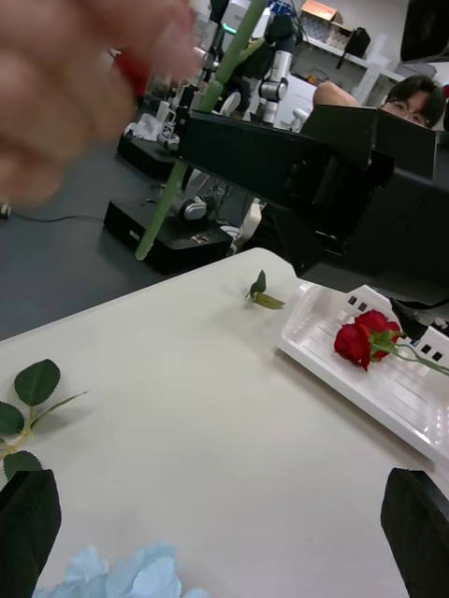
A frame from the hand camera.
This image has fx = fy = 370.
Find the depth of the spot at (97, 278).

195.9 cm

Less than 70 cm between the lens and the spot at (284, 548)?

Yes

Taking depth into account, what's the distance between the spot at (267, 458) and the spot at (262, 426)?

4.7 cm

